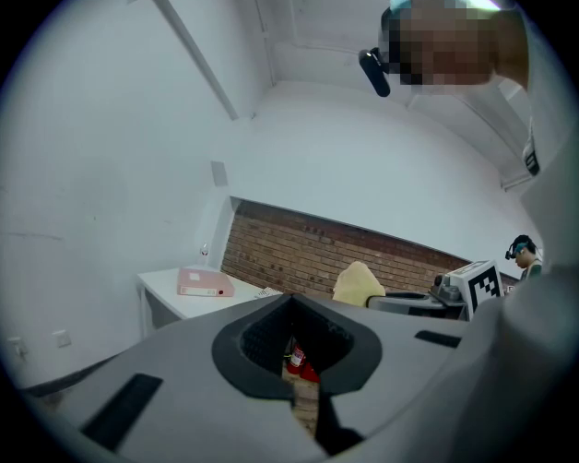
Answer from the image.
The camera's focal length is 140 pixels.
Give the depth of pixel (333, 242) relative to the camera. 118.1 centimeters or so.
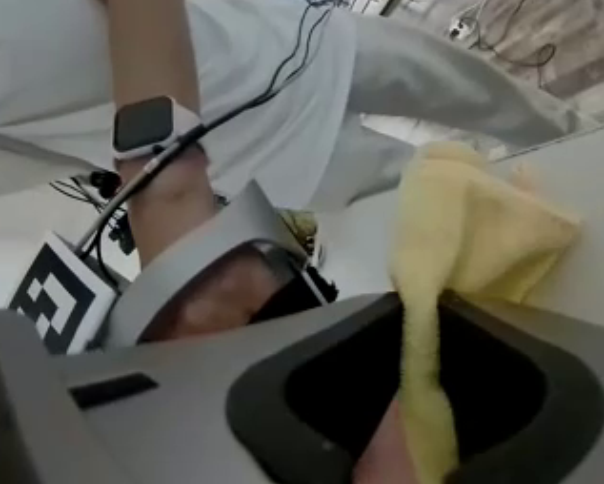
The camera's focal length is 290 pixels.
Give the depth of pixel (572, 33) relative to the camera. 56.1 centimeters or so.
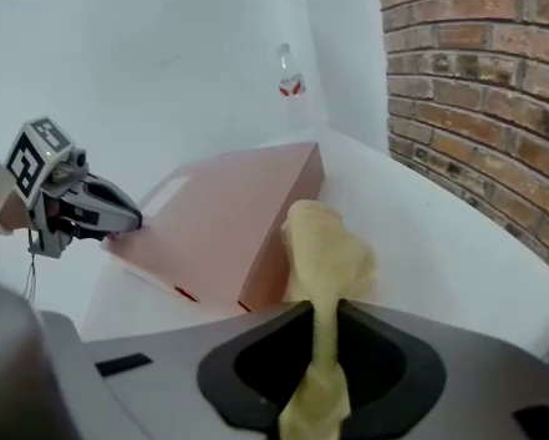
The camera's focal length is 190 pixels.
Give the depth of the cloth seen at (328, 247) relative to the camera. 11.0 centimeters or so.
